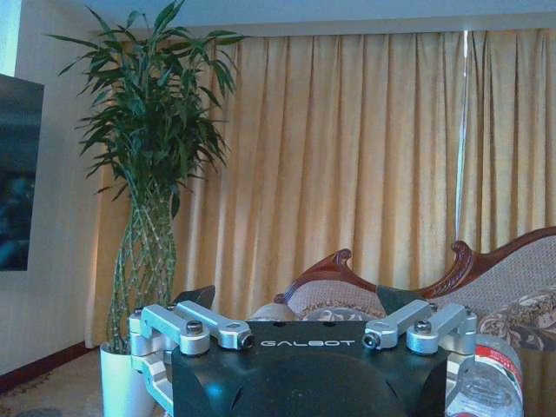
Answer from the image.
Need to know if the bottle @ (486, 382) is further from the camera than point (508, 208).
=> Nope
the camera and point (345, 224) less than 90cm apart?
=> Nope
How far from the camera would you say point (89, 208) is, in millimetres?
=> Around 2398mm
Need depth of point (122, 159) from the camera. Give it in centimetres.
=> Around 168.0cm
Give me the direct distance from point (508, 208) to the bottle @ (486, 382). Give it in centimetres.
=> Around 219.5cm
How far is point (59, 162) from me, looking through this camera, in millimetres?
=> Around 2135mm
